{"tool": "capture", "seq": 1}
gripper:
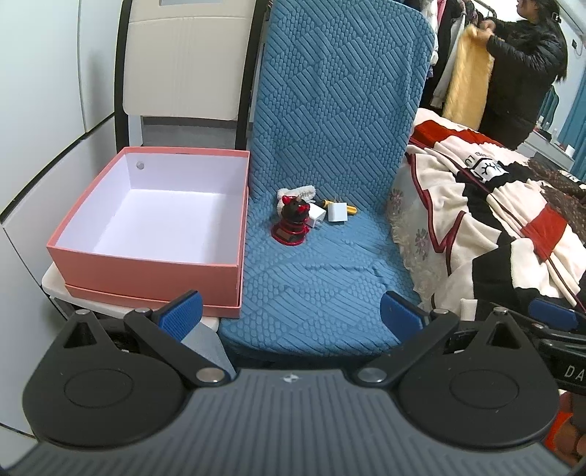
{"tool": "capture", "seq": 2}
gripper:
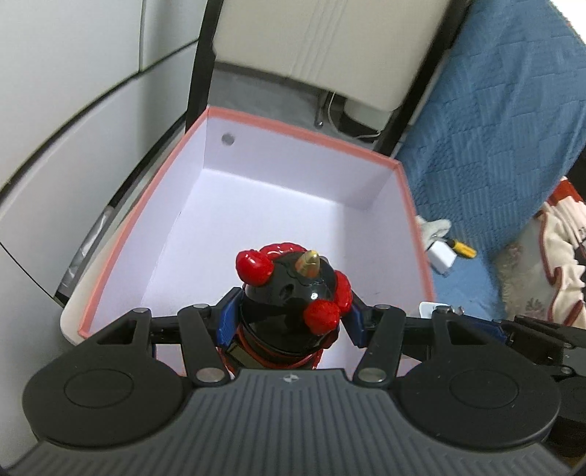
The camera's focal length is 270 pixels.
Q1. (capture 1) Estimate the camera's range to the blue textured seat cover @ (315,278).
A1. about 21.2 inches

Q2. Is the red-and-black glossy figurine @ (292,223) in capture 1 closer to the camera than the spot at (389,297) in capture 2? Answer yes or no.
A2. no

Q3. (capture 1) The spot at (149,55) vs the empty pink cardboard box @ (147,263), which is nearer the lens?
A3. the empty pink cardboard box @ (147,263)

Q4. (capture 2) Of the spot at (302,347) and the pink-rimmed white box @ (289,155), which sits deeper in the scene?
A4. the pink-rimmed white box @ (289,155)

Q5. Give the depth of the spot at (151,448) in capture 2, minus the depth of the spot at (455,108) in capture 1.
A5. -33.5 inches

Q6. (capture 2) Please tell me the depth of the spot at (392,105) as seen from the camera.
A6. about 15.0 inches

